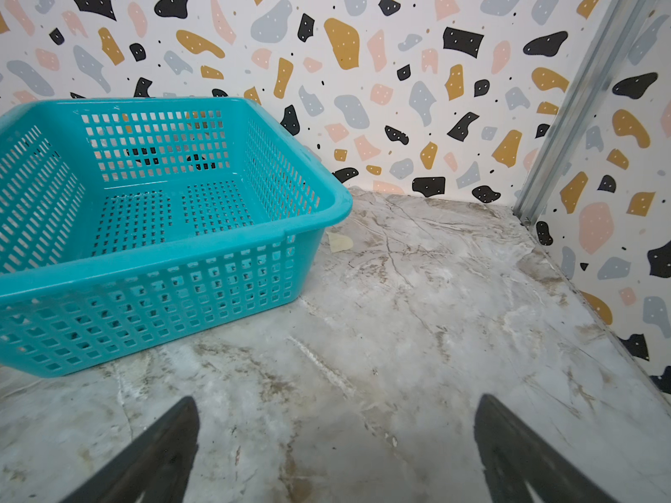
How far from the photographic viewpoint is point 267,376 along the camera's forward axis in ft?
0.694

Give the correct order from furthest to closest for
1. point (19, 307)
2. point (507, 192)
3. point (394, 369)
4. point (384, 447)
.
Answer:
point (507, 192)
point (394, 369)
point (384, 447)
point (19, 307)

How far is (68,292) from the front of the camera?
5.82 inches

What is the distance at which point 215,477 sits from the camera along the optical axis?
0.164m

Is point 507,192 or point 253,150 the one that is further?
point 507,192

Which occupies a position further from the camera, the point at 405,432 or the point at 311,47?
the point at 311,47

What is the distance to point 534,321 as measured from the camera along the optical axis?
0.886 ft

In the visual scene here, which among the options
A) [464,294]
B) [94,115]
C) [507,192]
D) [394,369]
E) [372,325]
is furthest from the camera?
[507,192]

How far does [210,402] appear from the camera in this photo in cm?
19.5

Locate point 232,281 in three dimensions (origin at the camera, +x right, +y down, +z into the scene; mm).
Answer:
(-72, 19, 199)

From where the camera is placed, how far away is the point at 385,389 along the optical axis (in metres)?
0.209

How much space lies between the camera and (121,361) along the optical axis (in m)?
0.213

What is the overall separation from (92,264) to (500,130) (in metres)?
0.505

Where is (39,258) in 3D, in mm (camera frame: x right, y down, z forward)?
(-256, 5, 247)

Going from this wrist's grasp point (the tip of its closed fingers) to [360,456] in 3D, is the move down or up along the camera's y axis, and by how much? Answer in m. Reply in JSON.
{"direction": "down", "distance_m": 0.070}

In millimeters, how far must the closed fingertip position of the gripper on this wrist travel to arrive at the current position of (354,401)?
119

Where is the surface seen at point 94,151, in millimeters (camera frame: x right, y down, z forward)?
(-315, -123, 371)

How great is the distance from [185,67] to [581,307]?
585 millimetres

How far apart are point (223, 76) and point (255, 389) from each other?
0.419 m

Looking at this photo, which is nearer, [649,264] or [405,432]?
[405,432]

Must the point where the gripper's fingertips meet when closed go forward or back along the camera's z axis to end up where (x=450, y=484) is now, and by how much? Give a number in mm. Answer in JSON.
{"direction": "forward", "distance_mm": 74}

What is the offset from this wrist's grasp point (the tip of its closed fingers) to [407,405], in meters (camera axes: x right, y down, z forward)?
(0.052, 0.053, 0.107)

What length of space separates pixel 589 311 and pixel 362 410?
260mm

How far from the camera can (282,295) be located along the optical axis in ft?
0.789

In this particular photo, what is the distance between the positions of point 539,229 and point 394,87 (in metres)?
0.321

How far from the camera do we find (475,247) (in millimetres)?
356

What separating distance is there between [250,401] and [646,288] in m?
0.413
